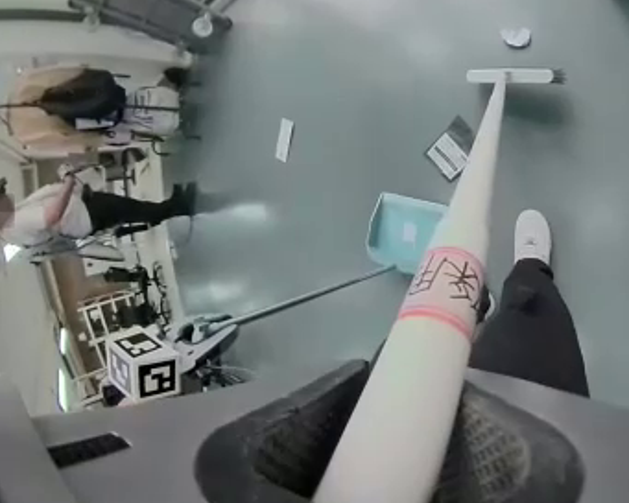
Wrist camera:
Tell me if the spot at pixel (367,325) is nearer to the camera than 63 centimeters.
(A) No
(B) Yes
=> A
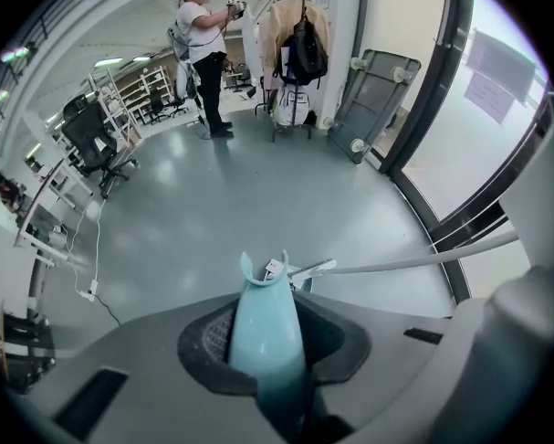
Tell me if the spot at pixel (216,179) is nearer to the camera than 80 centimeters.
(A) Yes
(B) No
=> B
